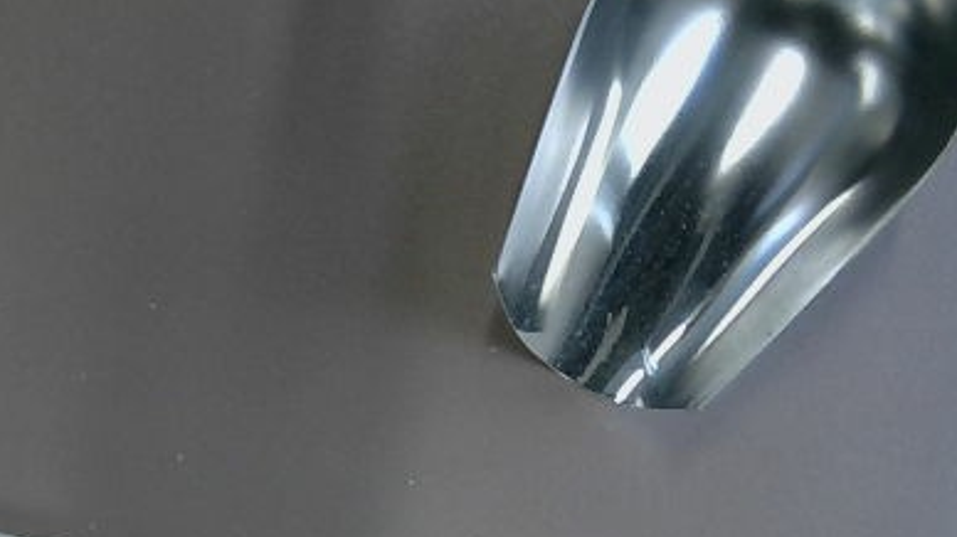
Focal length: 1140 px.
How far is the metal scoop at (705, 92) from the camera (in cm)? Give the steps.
True span ≈ 9.5 cm
Edges: (576, 35), (916, 186)
Apparent span = √((916 - 576)² + (186 - 35)²) = 372 px
Depth = focal length × true span / apparent span = 1140 × 9.5 / 372 = 29.1 cm
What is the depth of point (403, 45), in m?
0.33
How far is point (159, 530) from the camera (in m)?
0.33
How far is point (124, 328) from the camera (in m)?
0.33
